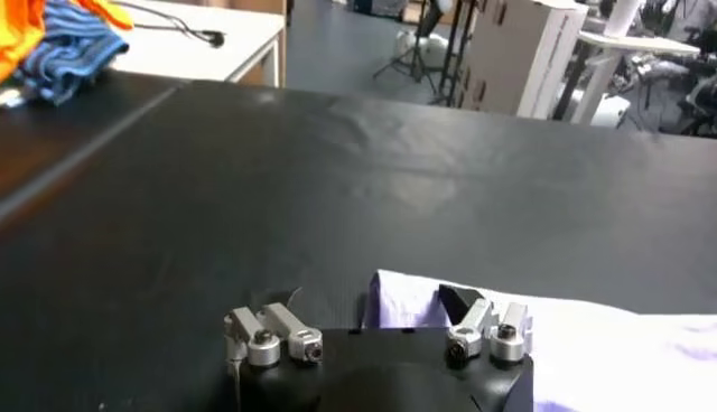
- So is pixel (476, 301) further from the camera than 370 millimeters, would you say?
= No
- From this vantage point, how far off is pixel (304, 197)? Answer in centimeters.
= 33.1
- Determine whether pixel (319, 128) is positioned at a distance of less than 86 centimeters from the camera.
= Yes
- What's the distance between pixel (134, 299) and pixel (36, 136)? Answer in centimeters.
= 27.0
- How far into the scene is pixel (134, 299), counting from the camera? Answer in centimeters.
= 22.7
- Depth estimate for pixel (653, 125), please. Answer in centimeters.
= 291.6
